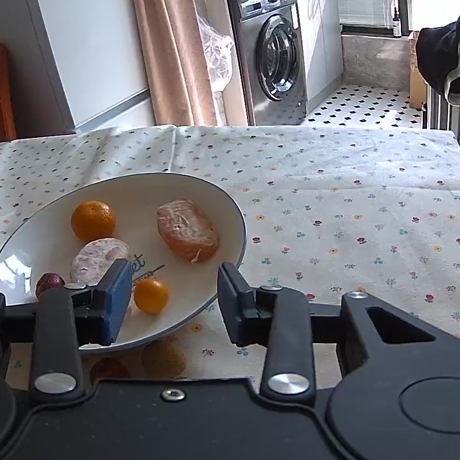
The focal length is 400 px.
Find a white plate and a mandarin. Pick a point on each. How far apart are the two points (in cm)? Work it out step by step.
White plate: pixel (140, 195), depth ≈ 38.4 cm
Mandarin: pixel (93, 220), depth ≈ 34.9 cm
Gap in the image plane ≈ 4.5 cm
Depth gap = 38.4 - 34.9 = 3.5 cm
Distance = sqrt(gap in the image plane^2 + depth gap^2) = sqrt(4.5^2 + 3.5^2) = 5.7 cm
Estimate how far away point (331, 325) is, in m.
0.086
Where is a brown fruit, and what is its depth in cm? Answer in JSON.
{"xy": [164, 358], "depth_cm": 22.6}
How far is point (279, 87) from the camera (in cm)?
195.4
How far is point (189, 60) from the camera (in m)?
1.373
